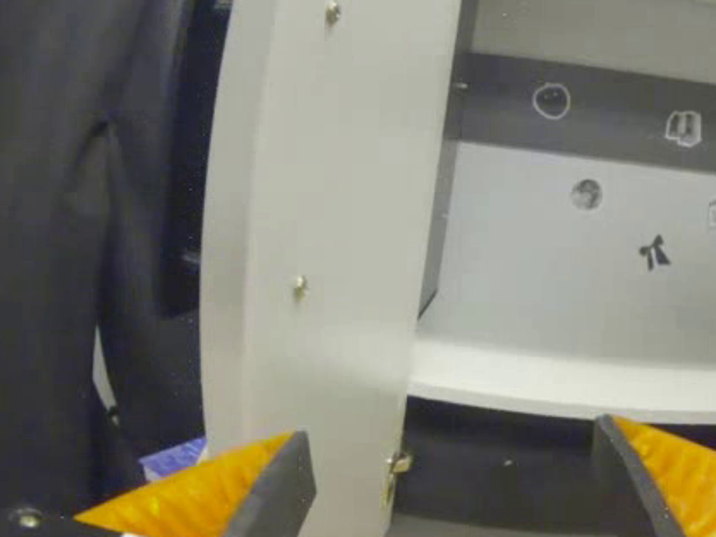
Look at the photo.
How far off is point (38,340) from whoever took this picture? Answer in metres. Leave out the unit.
0.855
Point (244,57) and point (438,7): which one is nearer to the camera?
point (244,57)
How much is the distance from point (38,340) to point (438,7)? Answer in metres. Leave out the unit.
0.907
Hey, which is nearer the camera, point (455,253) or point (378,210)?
point (378,210)
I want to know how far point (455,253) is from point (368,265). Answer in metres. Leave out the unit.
0.449
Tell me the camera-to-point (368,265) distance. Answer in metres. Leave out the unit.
0.255
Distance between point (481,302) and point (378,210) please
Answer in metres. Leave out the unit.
0.464
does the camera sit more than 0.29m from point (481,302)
yes
